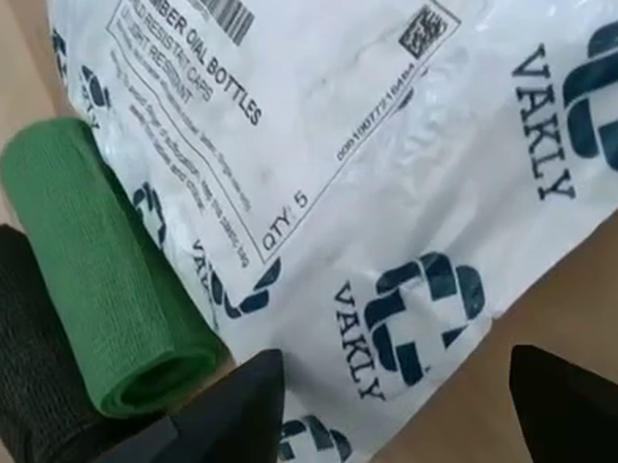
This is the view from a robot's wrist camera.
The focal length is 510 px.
The TCP, moving up or down in the tool frame to center on the white packet seen at x=376, y=142, needs to go 1.8 in up.
